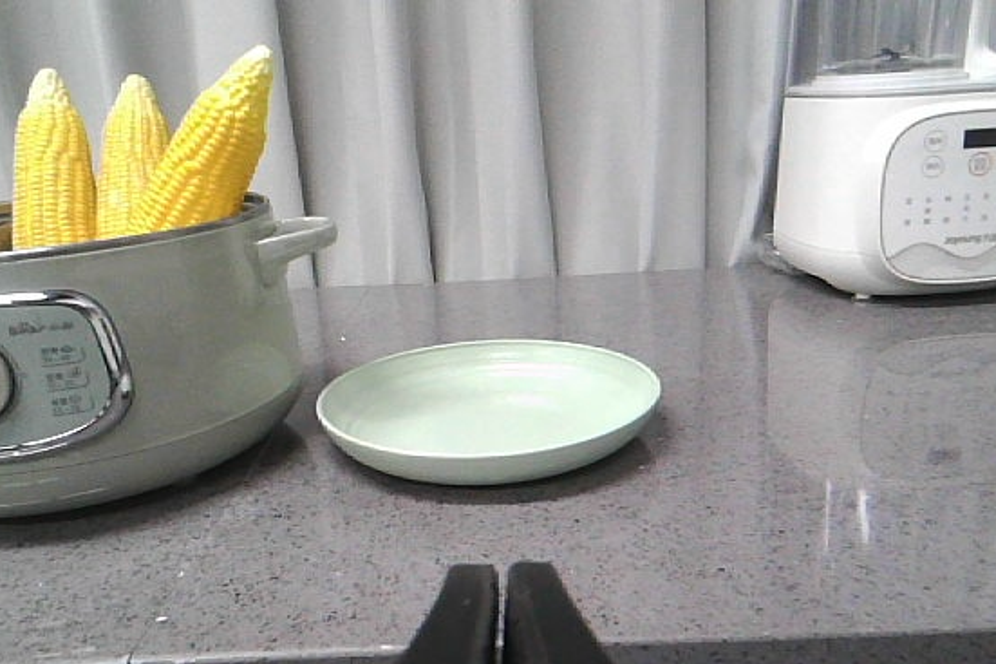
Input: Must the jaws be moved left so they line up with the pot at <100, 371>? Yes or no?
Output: yes
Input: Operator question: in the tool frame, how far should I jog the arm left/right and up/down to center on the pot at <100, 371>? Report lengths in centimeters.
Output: left: 18.1 cm, down: 6.1 cm
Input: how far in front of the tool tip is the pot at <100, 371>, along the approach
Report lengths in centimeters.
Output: 28.7 cm
